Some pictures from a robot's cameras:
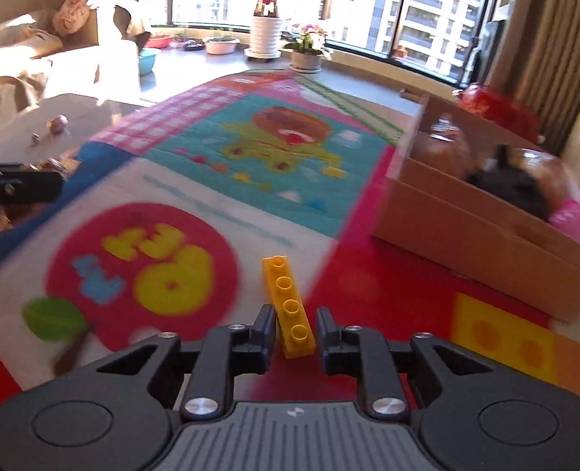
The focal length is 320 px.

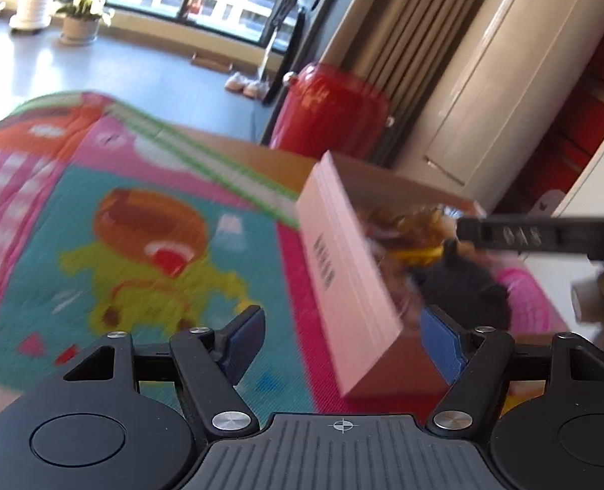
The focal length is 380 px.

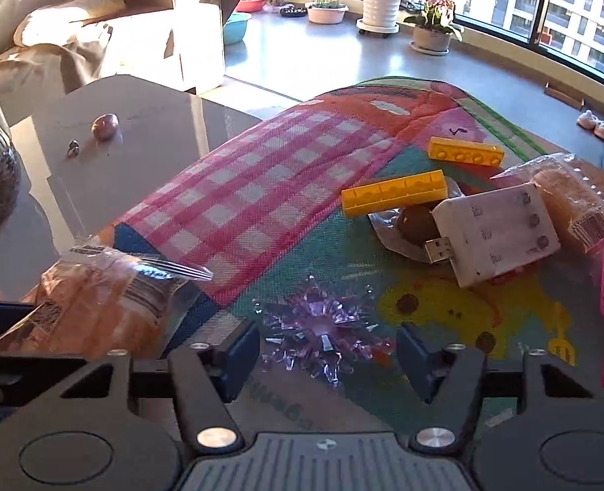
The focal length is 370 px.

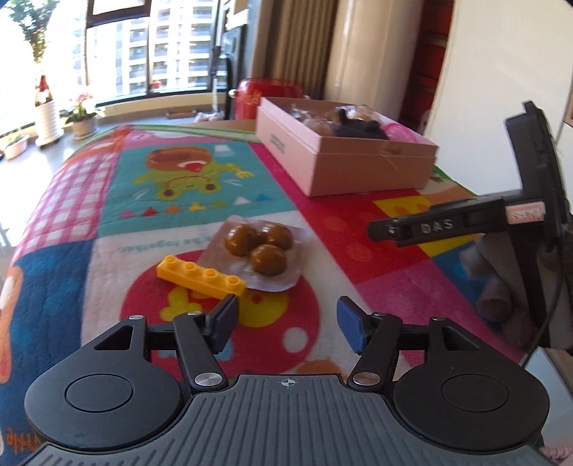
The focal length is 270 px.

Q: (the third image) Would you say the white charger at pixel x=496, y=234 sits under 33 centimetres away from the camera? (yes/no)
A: yes
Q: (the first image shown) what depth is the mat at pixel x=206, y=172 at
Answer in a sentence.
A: It's roughly 27.0 centimetres from the lens.
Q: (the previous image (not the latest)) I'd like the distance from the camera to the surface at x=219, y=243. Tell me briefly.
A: About 21.5 centimetres from the camera.
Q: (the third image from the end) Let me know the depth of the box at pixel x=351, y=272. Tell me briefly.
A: Looks like 24.6 centimetres.
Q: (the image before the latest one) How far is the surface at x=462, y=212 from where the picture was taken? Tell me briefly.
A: 19.5 centimetres from the camera.
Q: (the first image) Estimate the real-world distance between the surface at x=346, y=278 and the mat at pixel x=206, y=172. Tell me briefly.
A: Estimated: 15.3 centimetres.
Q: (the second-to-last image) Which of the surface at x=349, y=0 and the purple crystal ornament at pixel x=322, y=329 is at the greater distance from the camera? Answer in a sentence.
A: It would be the surface at x=349, y=0.
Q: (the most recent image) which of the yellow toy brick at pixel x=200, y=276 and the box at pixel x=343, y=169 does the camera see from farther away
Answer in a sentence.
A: The box sits farther back.
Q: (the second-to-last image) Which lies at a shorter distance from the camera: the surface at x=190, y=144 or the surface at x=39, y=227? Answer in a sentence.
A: The surface at x=39, y=227 is closer.
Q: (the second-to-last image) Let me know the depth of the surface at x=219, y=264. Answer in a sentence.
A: It's about 20.5 centimetres away.
